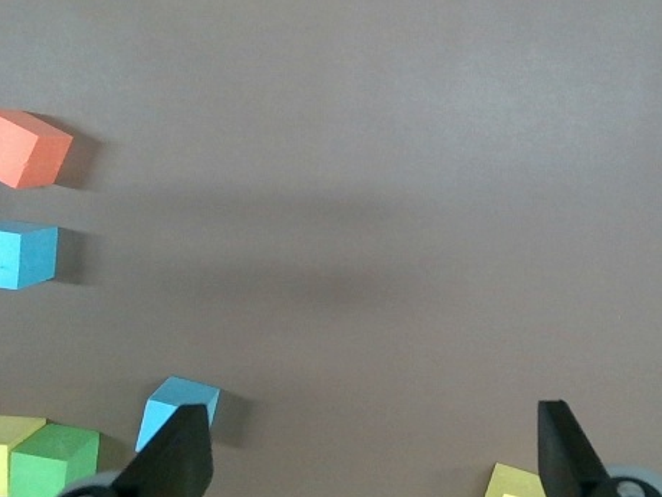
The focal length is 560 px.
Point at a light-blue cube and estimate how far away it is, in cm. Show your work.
Pixel: (10, 255)
Opposite edges: (6, 288), (10, 221)
Size in the image = sqrt((10 - 6)^2 + (288 - 221)^2) = 67 px
Real size ≈ 7.2 cm
Distance = focal length * real size / size in the image = 560 * 7.2 / 67 = 60.2 cm
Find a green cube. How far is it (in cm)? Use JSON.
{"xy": [58, 454], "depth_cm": 59.4}
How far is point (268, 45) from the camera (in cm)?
59.2
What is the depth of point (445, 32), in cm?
58.8
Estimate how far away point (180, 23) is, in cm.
59.1
